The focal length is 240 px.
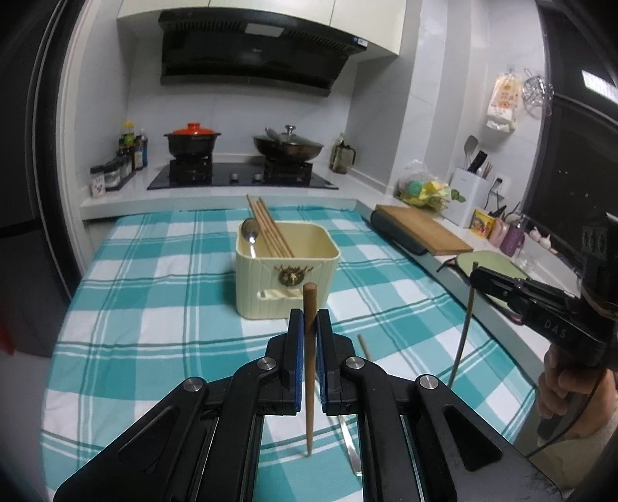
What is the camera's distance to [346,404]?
66mm

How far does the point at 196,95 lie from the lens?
915mm

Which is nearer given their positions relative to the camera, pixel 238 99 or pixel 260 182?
pixel 260 182

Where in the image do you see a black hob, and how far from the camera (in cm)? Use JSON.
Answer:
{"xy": [241, 178], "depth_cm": 89.3}

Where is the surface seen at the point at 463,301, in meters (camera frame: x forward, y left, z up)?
(0.494, -0.388, -0.112)

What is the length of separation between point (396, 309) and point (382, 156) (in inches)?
33.56

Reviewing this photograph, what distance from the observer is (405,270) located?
617 mm

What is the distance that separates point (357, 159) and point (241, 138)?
2.134 ft

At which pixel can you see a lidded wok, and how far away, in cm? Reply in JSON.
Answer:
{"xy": [288, 145], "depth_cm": 87.3}

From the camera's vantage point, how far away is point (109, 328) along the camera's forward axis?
287mm

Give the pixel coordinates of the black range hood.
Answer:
[255,50]

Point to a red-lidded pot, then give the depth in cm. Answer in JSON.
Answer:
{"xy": [192, 142], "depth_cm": 77.7}

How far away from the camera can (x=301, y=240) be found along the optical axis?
0.471 m

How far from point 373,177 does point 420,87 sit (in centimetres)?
53.5

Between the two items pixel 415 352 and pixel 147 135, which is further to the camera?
pixel 147 135

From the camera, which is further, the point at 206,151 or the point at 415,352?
the point at 206,151

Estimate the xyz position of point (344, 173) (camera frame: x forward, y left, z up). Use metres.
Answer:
(1.322, -0.220, 0.476)

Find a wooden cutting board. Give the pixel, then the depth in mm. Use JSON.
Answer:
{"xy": [423, 228], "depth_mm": 697}

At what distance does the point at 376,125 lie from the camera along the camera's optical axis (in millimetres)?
1053

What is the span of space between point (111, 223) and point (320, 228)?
2.293 feet

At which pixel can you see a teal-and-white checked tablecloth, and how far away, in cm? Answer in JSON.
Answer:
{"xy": [155, 294], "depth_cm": 38.3}

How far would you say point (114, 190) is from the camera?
0.645 metres

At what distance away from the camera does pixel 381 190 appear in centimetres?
108.5
